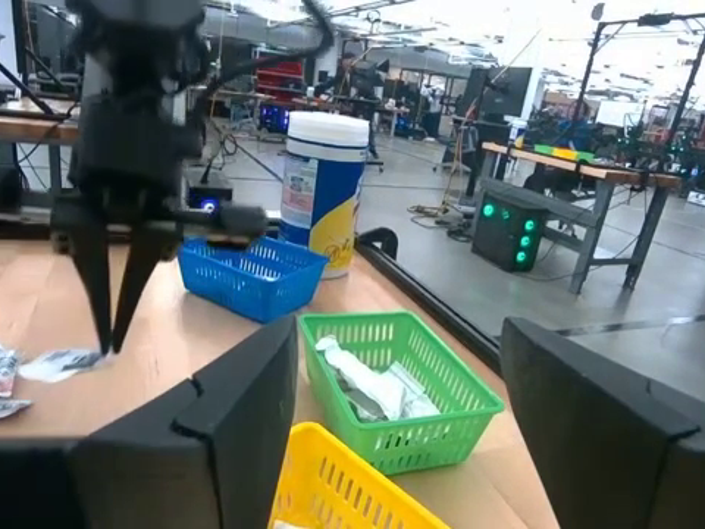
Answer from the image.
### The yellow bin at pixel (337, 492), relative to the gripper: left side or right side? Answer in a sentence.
In the photo, the yellow bin at pixel (337, 492) is found to the left of the gripper.

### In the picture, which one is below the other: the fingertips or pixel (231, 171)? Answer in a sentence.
In the picture, the fingertips are below pixel (231, 171).

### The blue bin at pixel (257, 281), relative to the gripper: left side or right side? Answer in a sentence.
In the photo, the blue bin at pixel (257, 281) is found to the left of the gripper.

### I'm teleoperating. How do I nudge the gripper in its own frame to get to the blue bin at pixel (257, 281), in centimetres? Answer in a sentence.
In the end effector's own frame, reaching the blue bin at pixel (257, 281) takes a move of 11 centimeters left, 14 centimeters down and 38 centimeters forward.

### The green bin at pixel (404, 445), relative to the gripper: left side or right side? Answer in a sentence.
In the photo, the green bin at pixel (404, 445) is found to the right of the gripper.

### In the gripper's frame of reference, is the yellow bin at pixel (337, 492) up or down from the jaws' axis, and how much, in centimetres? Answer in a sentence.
The TCP, moving up or down in the gripper frame to center on the yellow bin at pixel (337, 492), needs to go 16 centimeters down.

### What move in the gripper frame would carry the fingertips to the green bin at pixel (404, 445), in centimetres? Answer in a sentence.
The hand-frame displacement from the fingertips to the green bin at pixel (404, 445) is 3 centimeters right, 18 centimeters down and 17 centimeters forward.

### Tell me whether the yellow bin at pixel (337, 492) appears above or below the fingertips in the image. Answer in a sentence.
In the image, the yellow bin at pixel (337, 492) is below the fingertips.

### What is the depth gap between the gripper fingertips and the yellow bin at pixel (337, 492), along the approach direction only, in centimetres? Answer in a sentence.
Moving straight along its axis, the tool tip reaches the level of the yellow bin at pixel (337, 492) after 11 centimeters.

